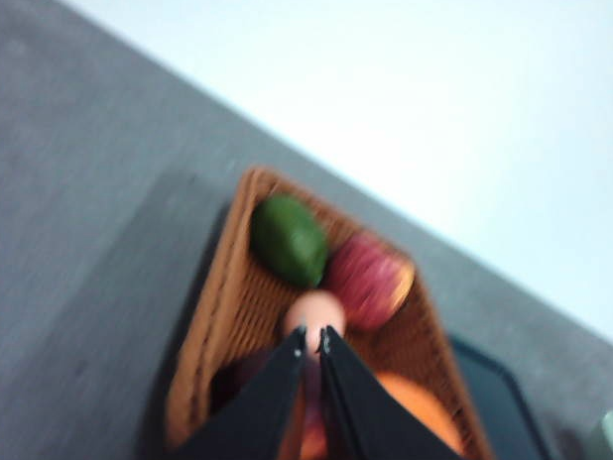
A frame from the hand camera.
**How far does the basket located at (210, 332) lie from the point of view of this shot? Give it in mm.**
219

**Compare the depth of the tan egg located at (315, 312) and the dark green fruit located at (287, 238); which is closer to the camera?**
tan egg

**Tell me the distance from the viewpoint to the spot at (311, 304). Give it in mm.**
320

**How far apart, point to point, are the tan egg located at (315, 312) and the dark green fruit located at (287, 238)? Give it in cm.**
7.5

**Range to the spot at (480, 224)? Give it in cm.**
82.3

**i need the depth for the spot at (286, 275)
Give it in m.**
0.369

